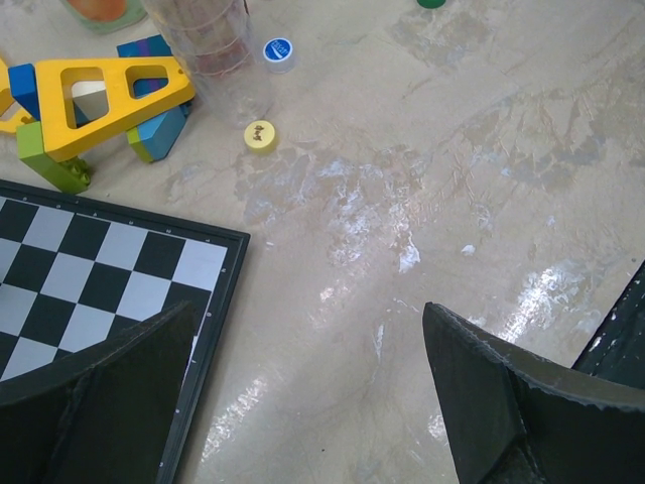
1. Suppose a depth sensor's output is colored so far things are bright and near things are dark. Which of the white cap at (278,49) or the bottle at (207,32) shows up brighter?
the white cap
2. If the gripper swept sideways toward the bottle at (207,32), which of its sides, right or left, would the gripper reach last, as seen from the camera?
left
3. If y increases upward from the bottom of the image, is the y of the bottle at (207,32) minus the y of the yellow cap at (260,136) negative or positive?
positive
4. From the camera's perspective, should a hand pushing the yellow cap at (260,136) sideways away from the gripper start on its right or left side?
right
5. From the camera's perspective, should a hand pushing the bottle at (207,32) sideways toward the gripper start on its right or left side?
left
